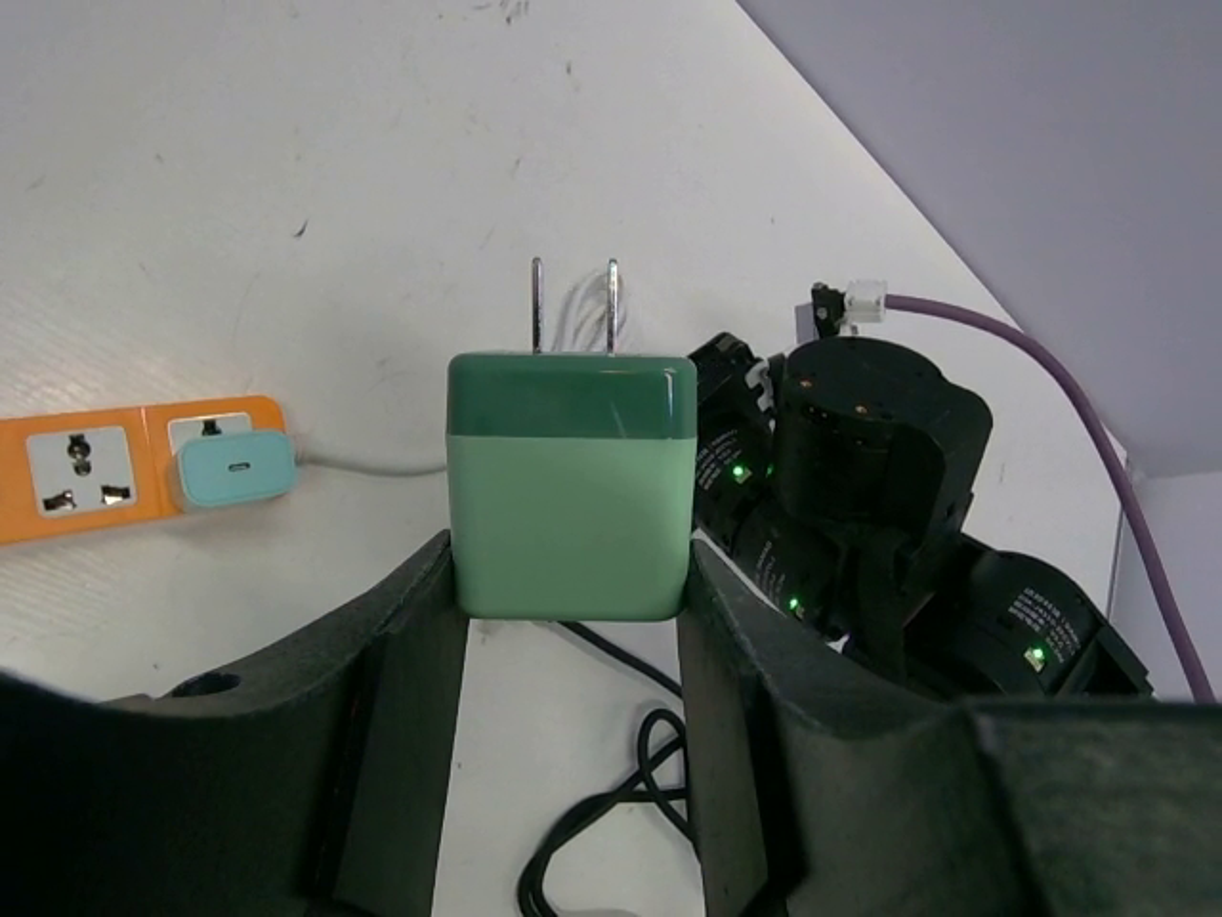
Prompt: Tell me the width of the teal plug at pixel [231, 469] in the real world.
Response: 1in

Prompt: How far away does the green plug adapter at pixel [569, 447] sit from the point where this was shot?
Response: 5in

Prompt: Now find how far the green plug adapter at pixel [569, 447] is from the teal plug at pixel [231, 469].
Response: 9in

